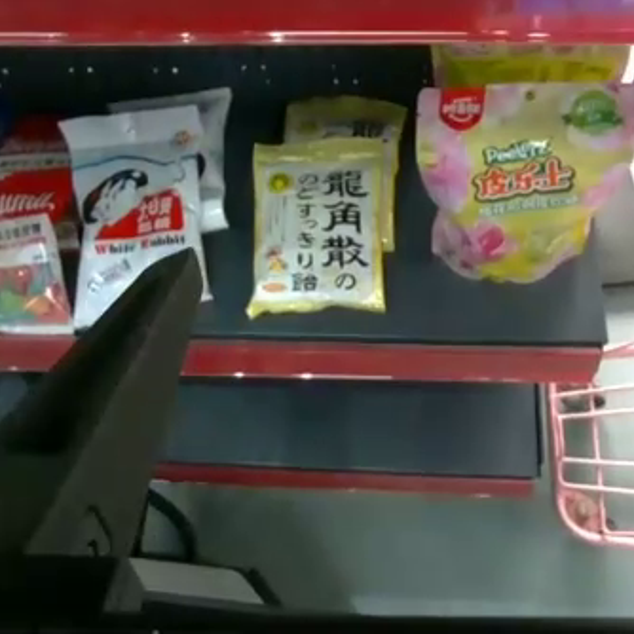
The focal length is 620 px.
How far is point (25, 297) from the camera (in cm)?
60.2
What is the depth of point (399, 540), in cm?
97.7
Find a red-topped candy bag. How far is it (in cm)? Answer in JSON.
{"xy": [8, 300], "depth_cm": 60.3}
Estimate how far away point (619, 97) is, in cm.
46.9
